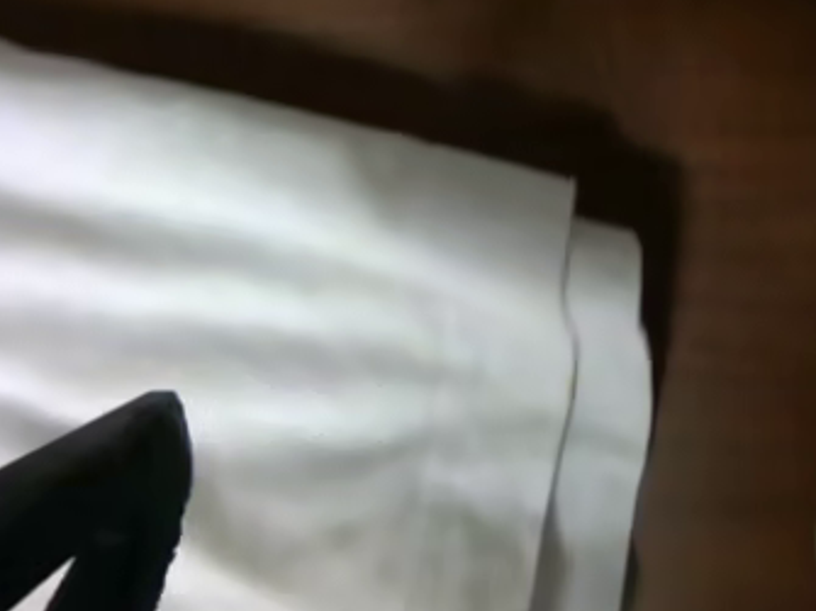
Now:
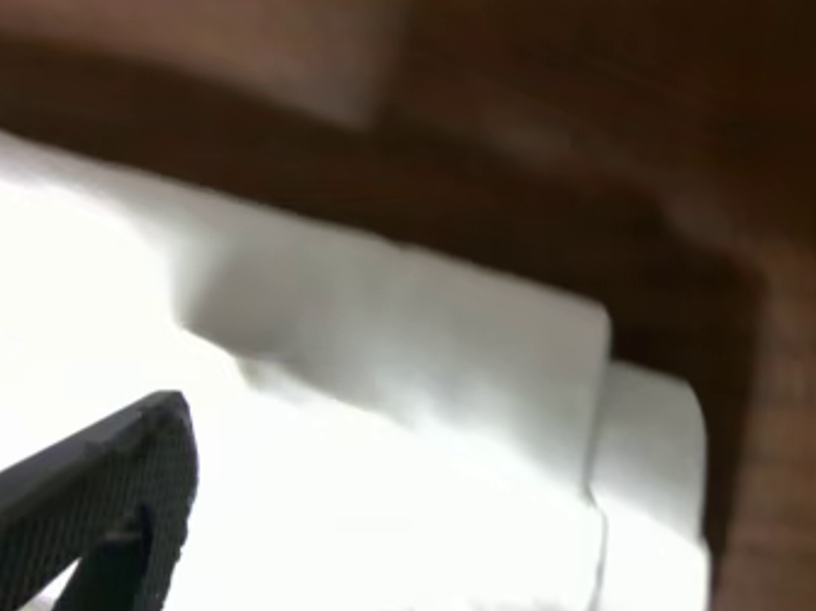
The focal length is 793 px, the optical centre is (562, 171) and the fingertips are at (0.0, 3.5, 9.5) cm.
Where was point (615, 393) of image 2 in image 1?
[582, 240]
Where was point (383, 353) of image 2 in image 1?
[418, 217]
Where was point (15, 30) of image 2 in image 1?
[131, 1]
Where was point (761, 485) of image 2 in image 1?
[688, 321]
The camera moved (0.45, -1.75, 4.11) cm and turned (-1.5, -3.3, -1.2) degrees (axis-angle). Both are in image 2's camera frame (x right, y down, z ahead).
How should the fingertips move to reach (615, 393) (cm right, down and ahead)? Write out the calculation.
Same point in image 1: (582, 240)
Lens distortion: small
Corrected for the turn = (582, 240) rotated by (1.5, 3.3, 1.2) degrees = (626, 220)
Shift in y = 220 - 393 = -173 px
Pixels from centre = 220 - 171 = 49 px
Depth = (focal length * move down - pixels from centre * move ahead) / shift = (793 * (-1.75) - 49 * 4.11) / (-173) = (-1387.75 - 201.39) / (-173) = -1589.14 / (-173) = 9.2 cm
Right of the camera = (x - centre x) * depth / focal length = (615 - 562) * 9.2 / 793 = 0.6 cm
Down from the camera = (y - centre y) * depth / focal length = (393 - 171) * 9.2 / 793 = 2.6 cm
From the fingertips = (right, down, depth) - fingertips = (0.6, 2.6, 9.2) - (0.0, 3.5, 9.5) = (0.6, -0.9, -0.3) cm
Between the fingers? yes
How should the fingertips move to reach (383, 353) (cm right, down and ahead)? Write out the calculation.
Same point in image 1: (418, 217)
Lens distortion: small
Corrected for the turn = (418, 217) rotated by (1.5, 3.3, 1.2) degrees = (464, 193)
Shift in y = 193 - 353 = -160 px
Pixels from centre = 193 - 171 = 22 px
Depth = (focal length * move down - pixels from centre * move ahead) / shift = (793 * (-1.75) - 22 * 4.11) / (-160) = (-1387.75 - 90.42) / (-160) = -1478.17 / (-160) = 9.2 cm
Right of the camera = (x - centre x) * depth / focal length = (383 - 562) * 9.2 / 793 = -2.1 cm
Down from the camera = (y - centre y) * depth / focal length = (353 - 171) * 9.2 / 793 = 2.1 cm
From the fingertips = (right, down, depth) - fingertips = (-2.1, 2.1, 9.2) - (0.0, 3.5, 9.5) = (-2.1, -1.4, -0.3) cm
Between the fingers? maybe
